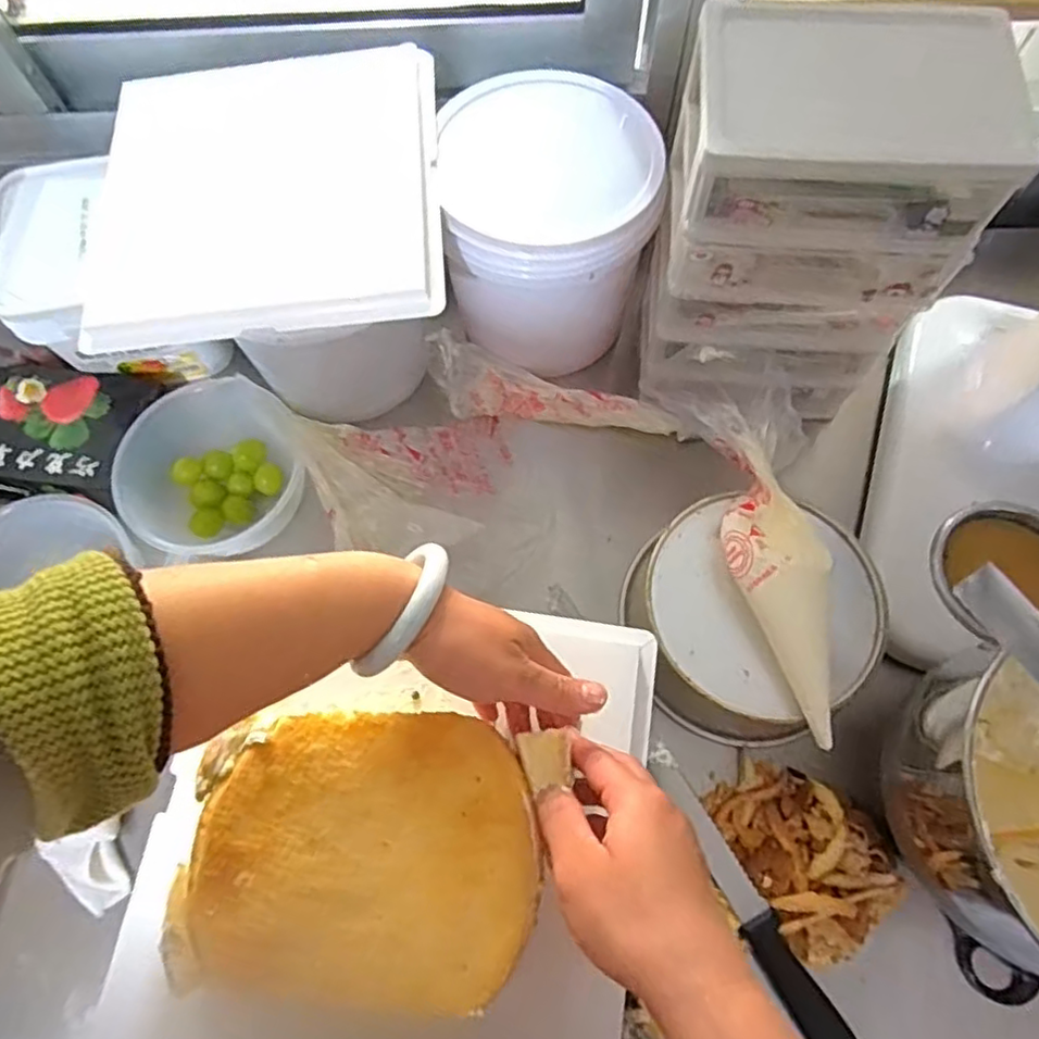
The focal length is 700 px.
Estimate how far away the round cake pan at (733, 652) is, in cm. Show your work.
Opposite edges: (620, 617), (887, 617)
Physical span ≈ 21.9 cm
Apparent span = 887 − 620 = 267 px
Depth = focal length × physical span ÷ apparent span = 700 × 21.9 ÷ 267 = 57.4 cm
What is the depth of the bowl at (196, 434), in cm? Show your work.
Opposite edges: (111, 469), (305, 469)
Physical span ≈ 17.6 cm
Apparent span = 305 − 111 = 194 px
Depth = focal length × physical span ÷ apparent span = 700 × 17.6 ÷ 194 = 63.5 cm
